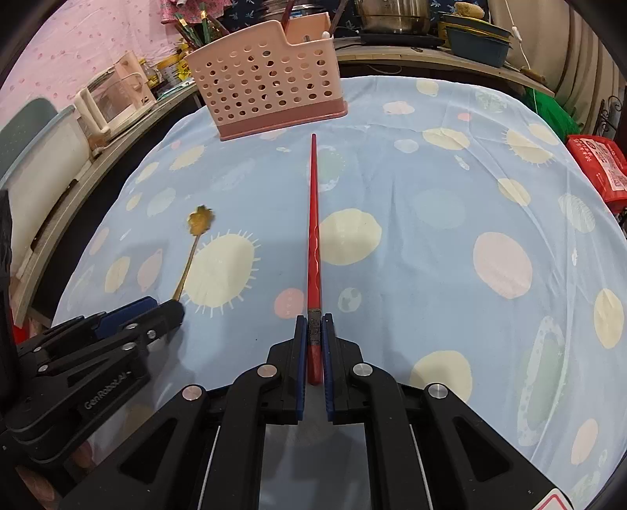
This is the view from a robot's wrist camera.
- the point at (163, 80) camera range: 24.0 in
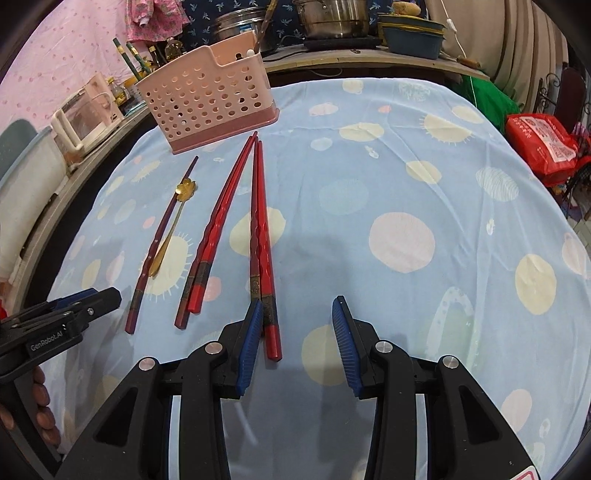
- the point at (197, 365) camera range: 2.6 in
